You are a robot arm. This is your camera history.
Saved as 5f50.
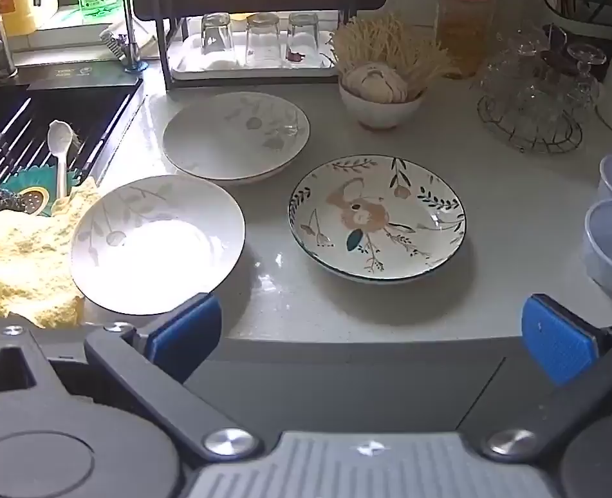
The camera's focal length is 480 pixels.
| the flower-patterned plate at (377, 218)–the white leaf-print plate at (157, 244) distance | 23.7 cm |
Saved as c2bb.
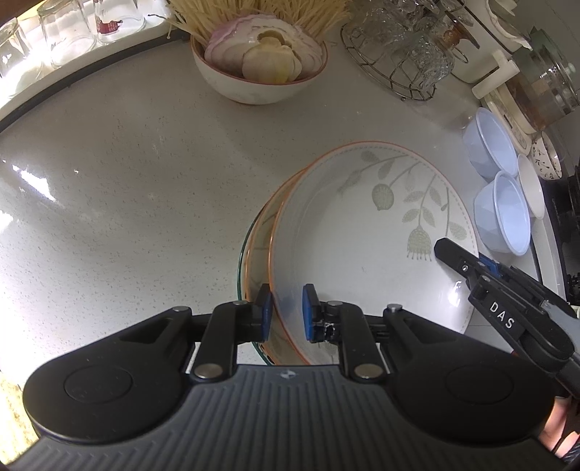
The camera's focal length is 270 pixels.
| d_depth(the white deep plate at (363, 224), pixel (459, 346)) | 14.6 cm |
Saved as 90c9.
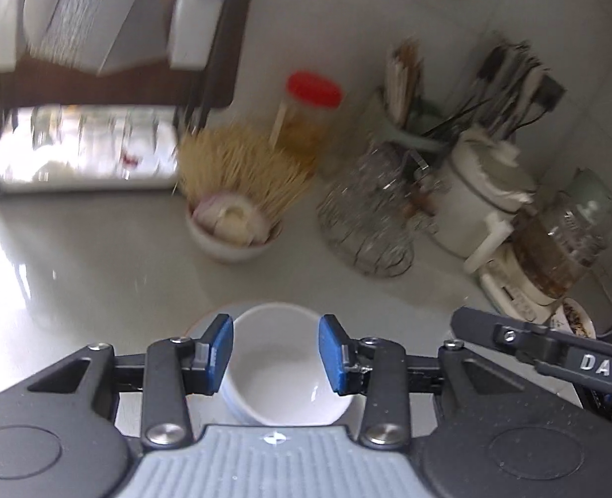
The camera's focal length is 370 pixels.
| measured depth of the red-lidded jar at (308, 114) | 55.1 cm |
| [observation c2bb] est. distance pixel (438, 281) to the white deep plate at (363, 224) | 8.7 cm |
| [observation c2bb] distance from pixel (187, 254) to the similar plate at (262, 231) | 7.1 cm |
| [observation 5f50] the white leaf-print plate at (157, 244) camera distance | 49.3 cm |
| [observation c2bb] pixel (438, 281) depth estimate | 20.6 cm |
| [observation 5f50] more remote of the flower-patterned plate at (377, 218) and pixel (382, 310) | the flower-patterned plate at (377, 218) |
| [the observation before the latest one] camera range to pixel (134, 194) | 19.1 cm |
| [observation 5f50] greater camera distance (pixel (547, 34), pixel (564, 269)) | pixel (547, 34) |
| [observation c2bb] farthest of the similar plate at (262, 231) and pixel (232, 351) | the similar plate at (262, 231) |
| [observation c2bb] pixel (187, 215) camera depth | 20.2 cm |
